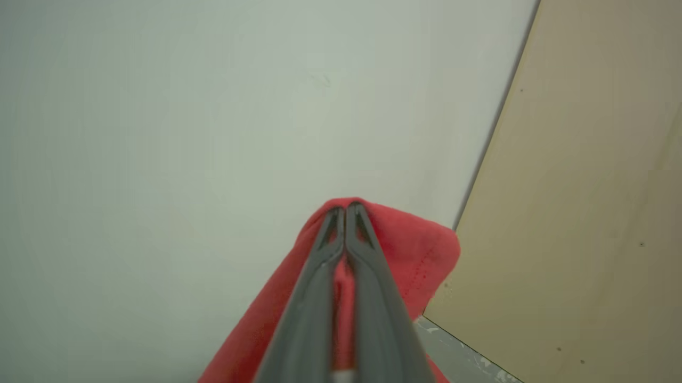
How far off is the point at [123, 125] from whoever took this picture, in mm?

About 329 millimetres.

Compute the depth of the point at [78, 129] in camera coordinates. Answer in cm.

About 29.7 centimetres.

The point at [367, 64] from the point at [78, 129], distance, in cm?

About 45.7 centimetres.

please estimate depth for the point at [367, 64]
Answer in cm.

About 49.4 centimetres.

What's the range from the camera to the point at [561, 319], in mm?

About 731 millimetres.

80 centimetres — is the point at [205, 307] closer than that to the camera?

Yes.

